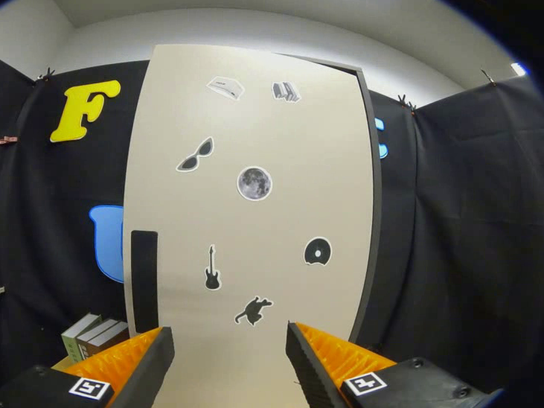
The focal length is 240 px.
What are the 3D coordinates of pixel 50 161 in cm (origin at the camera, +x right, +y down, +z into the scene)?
(-70.1, -18.8, 54.2)

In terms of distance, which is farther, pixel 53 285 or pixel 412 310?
pixel 412 310

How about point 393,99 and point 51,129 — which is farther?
point 393,99

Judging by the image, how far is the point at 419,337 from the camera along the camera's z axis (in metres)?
0.845

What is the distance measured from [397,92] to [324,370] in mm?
1440

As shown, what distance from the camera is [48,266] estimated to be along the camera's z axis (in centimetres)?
49.8

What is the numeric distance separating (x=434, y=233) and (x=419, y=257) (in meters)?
0.141

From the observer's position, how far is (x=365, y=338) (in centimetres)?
88.9

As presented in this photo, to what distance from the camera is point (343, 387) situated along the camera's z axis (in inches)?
2.52

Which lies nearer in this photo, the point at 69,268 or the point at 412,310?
the point at 69,268

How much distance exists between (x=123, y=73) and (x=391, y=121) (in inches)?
44.73

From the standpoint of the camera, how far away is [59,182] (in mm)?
546

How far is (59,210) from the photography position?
540 millimetres

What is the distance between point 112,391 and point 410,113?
55.19 inches

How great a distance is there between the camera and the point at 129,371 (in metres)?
0.070

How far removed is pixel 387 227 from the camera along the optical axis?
93.2 cm

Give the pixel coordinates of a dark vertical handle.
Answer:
[144, 281]

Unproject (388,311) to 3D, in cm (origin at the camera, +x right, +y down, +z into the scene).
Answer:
(56.1, 53.3, 92.4)

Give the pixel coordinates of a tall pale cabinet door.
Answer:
(253,233)
